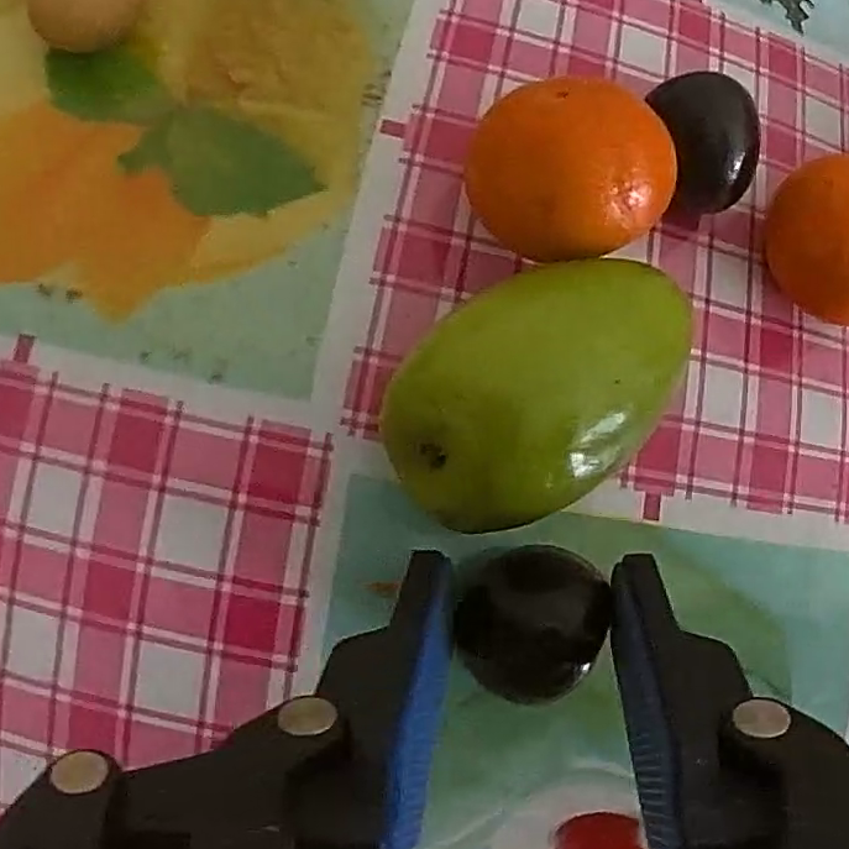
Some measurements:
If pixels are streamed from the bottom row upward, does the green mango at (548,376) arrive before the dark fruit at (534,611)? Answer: no
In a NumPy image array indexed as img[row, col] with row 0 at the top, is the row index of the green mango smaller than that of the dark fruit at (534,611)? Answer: yes
